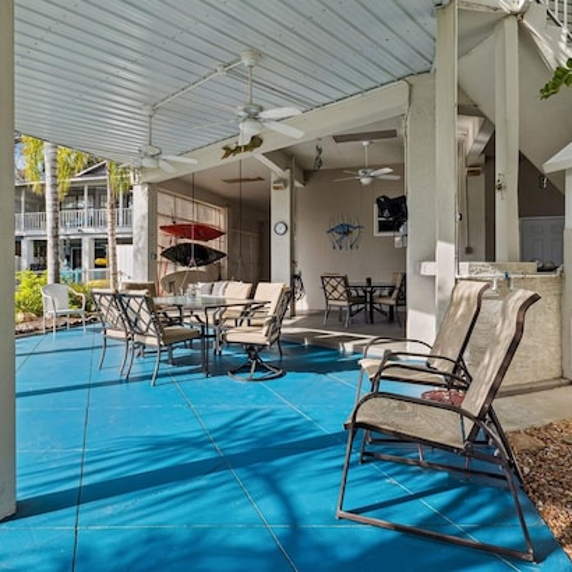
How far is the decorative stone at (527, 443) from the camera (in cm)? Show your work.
Endpoints: (510, 443), (544, 443)
Physical size ≈ 23.0 cm
Size in pixels = 544 - 510 = 34 px
Focal length ≈ 450 px
Distance from the camera = focal length × physical size / size in pixels = 450 × 23.0 / 34 = 304.4 cm
